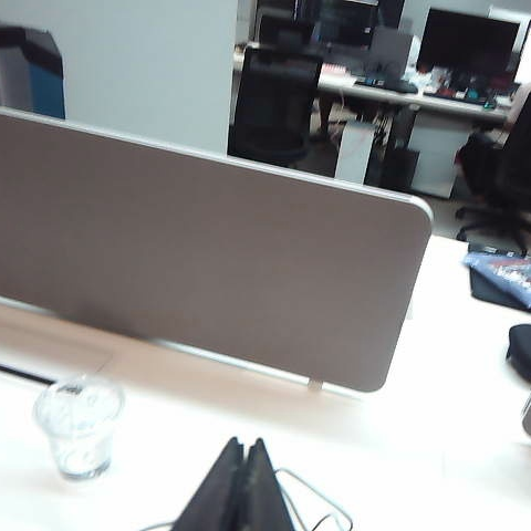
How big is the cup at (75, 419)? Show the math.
Actual span ≈ 11.4 cm
Opposite edges: (63, 475), (85, 376)
Span in the image = √((85 - 63)² + (475 - 376)²) = 101 px
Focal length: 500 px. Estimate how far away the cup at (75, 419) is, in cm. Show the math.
Distance from the camera = focal length × actual span / span in the image = 500 × 11.4 / 101 = 56.4 cm
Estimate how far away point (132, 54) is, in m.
2.051
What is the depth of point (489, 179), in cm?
318.5
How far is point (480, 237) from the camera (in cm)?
342.6
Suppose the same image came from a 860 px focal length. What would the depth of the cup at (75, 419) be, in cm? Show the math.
Distance from the camera = focal length × actual span / span in the image = 860 × 11.4 / 101 = 97.1 cm
